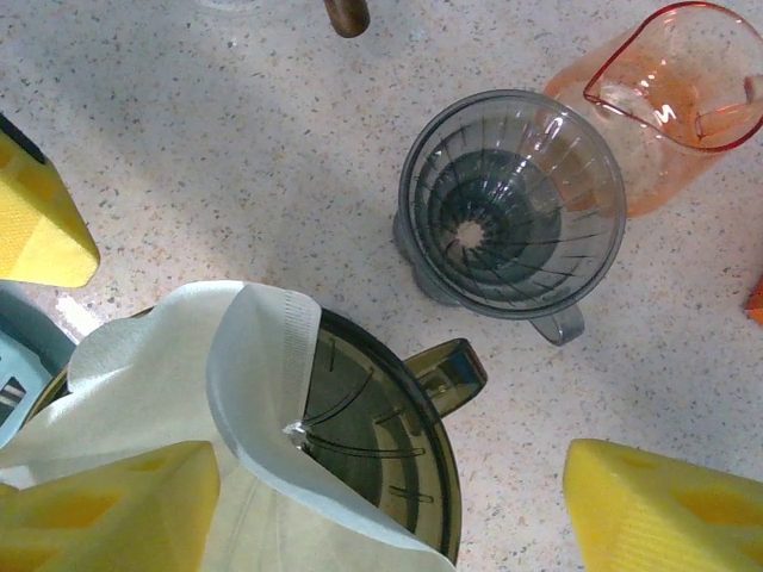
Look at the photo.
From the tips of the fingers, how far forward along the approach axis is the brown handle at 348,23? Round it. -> ~0.22 m
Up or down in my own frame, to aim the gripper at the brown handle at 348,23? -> up
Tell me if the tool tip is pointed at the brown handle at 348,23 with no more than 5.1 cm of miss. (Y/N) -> N
